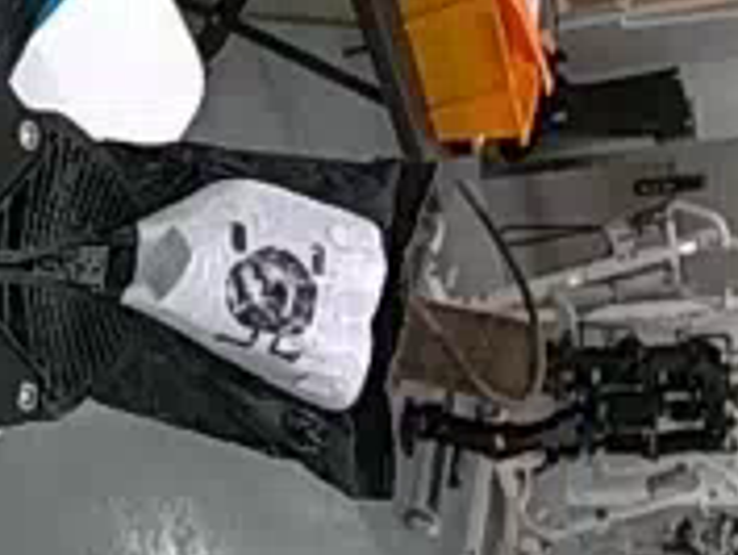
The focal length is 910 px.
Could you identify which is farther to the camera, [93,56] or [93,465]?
[93,465]

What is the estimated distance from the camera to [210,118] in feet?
7.842

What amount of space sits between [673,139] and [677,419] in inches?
91.12

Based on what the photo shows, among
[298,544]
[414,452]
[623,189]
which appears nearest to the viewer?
[298,544]

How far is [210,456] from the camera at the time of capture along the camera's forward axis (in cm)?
224.9

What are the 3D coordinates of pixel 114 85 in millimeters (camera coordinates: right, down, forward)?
(-189, -143, 683)

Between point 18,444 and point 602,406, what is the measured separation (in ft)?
6.809

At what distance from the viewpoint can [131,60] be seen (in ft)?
2.308

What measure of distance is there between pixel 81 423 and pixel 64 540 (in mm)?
223

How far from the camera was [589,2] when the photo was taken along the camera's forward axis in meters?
3.696

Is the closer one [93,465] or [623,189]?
[93,465]

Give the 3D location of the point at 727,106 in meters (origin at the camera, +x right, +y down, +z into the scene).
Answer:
(1.987, -0.948, 4.882)

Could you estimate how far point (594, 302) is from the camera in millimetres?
4310

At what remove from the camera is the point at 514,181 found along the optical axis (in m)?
5.115

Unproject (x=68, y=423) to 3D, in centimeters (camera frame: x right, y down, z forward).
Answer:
(-58.5, 28.5, 181.2)

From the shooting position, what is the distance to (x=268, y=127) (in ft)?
8.753

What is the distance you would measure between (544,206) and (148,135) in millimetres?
4553

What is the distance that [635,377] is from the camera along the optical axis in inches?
118.98

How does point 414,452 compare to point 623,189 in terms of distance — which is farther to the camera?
point 623,189

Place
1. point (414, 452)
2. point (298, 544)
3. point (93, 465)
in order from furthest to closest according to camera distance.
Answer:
point (414, 452), point (298, 544), point (93, 465)

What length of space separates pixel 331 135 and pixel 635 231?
1.460 m

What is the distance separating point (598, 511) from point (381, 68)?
14.447ft

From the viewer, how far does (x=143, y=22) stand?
723mm
